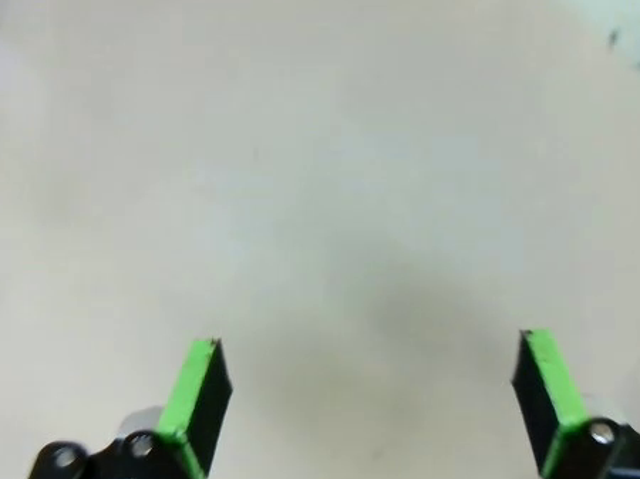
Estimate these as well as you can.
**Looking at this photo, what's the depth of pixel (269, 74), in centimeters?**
roughly 30.3cm

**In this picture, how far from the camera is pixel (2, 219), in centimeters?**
roughly 30.3cm

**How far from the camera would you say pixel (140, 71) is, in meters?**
roughly 0.303m

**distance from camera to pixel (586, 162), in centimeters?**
roughly 30.1cm

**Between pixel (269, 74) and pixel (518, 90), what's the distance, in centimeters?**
roughly 15.6cm

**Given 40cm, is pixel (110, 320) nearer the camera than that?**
yep

